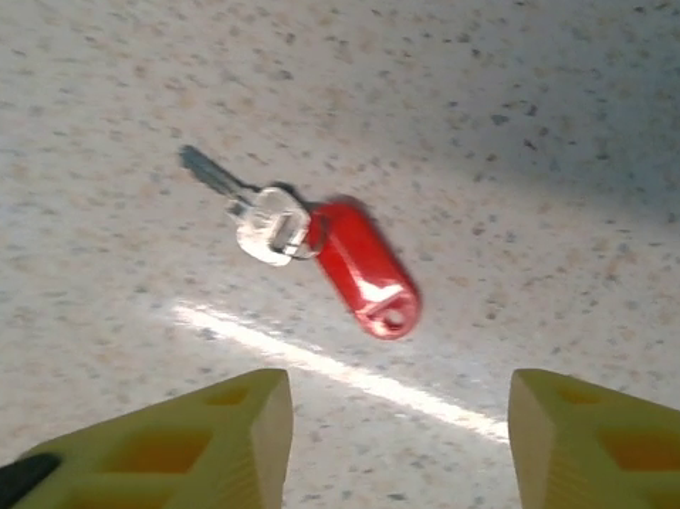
Relative to my fingers, the key @ x=273, y=224 is on my left.
Along the tool axis, the key @ x=273, y=224 sits beyond the tool tip by 3.7in.
Along the gripper's pointing direction, the red plastic tag @ x=368, y=270 lies ahead of the fingertips by 3.2in.
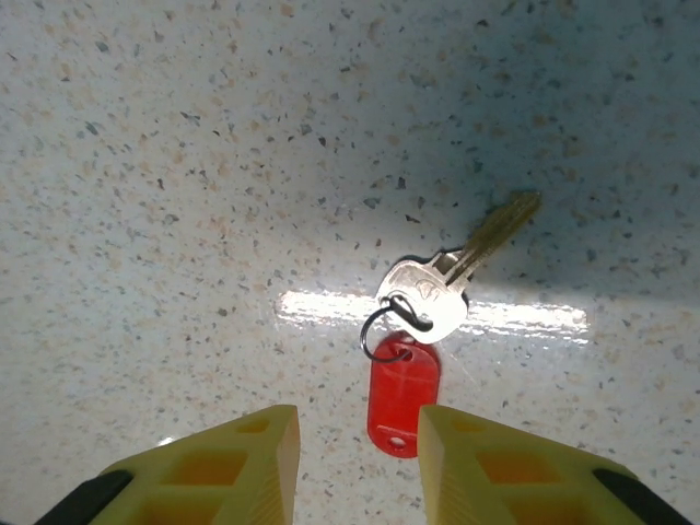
Relative to my fingers, the key @ x=435, y=291 is on my right.
Along the tool axis, the red tag @ x=403, y=396 sits beyond the tool tip by 1.5in.
Along the gripper's pointing direction, the key @ x=435, y=291 lies ahead of the fingertips by 1.5in.
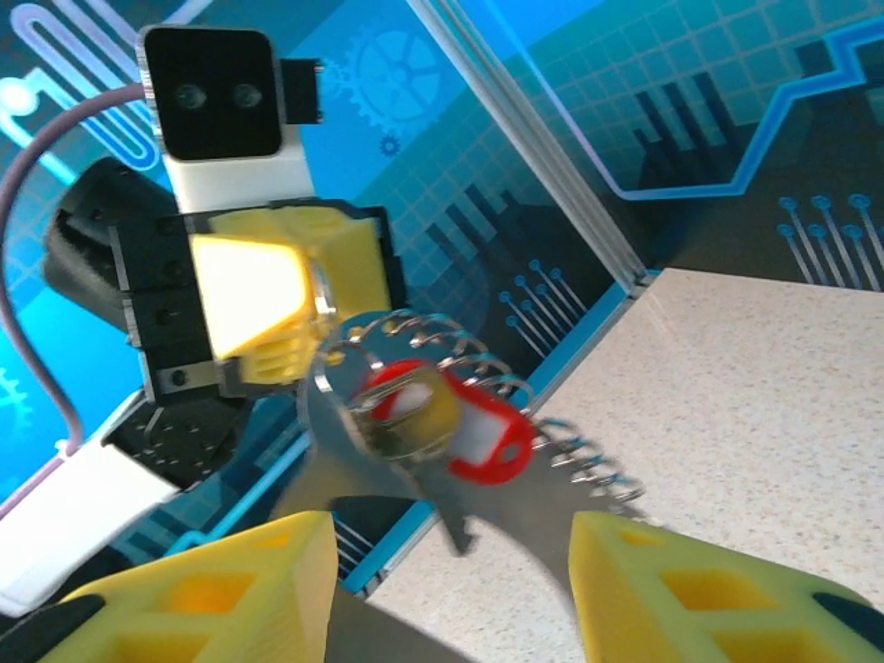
Along the tool axis, the key @ x=484, y=439 sits beyond the tool tip by 1.3in.
